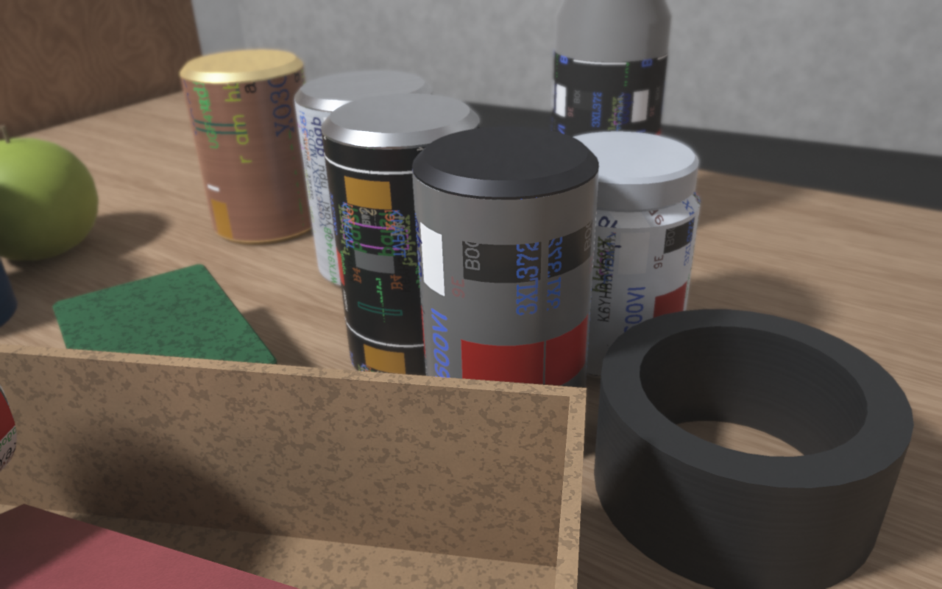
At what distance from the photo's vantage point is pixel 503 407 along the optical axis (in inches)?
8.75

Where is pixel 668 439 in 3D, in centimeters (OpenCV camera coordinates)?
(6.3, 4.7, 23.9)

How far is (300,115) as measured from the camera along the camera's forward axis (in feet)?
1.27

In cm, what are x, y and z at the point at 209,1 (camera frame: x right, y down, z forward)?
(-130.6, -146.0, 372.4)

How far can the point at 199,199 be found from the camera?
556 mm

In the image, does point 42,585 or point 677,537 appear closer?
point 42,585

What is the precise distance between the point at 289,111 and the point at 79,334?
19.1 cm

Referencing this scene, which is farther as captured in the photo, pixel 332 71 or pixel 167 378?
pixel 332 71

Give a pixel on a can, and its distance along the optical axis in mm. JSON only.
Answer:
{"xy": [249, 143], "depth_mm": 448}

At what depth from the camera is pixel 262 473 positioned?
0.25 meters

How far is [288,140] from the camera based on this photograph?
0.46 metres

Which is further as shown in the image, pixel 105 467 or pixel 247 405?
pixel 105 467

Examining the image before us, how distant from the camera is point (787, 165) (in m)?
2.68

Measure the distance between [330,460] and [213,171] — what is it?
27.8cm

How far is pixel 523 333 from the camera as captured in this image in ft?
0.86

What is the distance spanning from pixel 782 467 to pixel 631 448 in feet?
0.15

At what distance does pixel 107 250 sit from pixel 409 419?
340mm

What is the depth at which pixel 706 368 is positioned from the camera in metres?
0.31
